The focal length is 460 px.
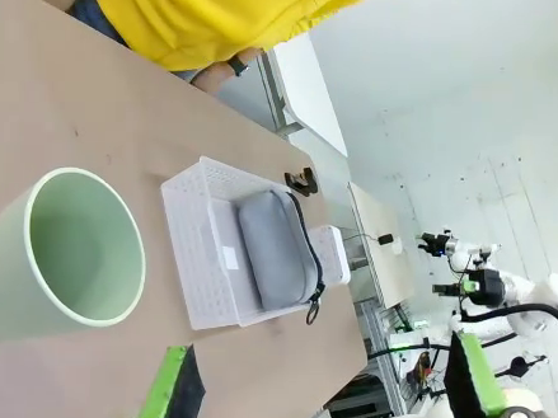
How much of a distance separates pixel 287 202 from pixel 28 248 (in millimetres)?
553

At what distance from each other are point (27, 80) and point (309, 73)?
1.324 metres

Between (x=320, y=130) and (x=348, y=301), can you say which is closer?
(x=348, y=301)

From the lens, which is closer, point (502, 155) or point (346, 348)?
point (346, 348)

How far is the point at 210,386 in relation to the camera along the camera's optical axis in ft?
1.772

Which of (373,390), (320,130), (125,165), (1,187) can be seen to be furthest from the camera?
(373,390)

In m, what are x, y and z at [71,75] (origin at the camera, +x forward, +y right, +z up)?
(0.483, -0.241, 0.155)

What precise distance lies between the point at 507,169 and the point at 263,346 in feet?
10.559

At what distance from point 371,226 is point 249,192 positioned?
1.511 metres

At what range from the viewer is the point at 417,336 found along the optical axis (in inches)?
84.30

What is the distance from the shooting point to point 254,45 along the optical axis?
0.797 meters

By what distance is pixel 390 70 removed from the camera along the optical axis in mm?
3108

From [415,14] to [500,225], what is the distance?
174.5cm

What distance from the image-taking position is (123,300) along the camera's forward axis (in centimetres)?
25.1

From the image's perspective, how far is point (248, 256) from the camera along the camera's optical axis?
0.731 meters

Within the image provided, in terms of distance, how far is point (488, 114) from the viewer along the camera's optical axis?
3398 mm

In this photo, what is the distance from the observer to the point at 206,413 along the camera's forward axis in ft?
1.684

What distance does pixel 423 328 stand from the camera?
2.246 metres

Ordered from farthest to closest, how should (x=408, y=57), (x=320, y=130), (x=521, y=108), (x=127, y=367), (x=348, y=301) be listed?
1. (x=521, y=108)
2. (x=408, y=57)
3. (x=320, y=130)
4. (x=348, y=301)
5. (x=127, y=367)

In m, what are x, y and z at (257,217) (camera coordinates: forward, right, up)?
(0.692, -0.033, -0.013)

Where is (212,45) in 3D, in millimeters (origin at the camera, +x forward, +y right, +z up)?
(761, -116, 285)

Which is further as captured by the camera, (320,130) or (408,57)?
(408,57)

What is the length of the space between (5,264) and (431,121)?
3722mm
